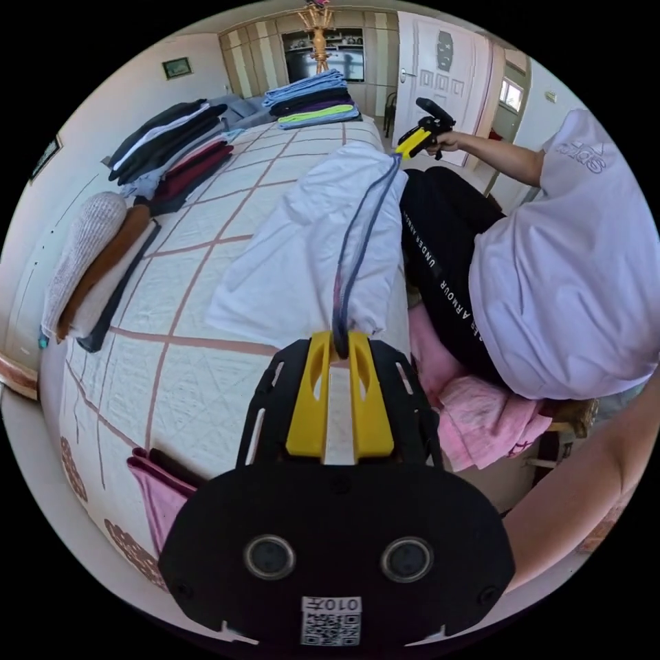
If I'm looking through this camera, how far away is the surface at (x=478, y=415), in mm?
Approximately 300 millimeters.
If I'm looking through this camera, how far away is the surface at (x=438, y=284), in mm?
Approximately 360 millimeters.
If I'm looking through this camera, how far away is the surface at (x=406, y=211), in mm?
Approximately 423 millimeters.
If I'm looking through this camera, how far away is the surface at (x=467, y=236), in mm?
Approximately 321 millimeters.
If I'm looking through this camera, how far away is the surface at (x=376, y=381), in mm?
Approximately 87 millimeters.
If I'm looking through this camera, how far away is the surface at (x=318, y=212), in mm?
Approximately 312 millimeters.
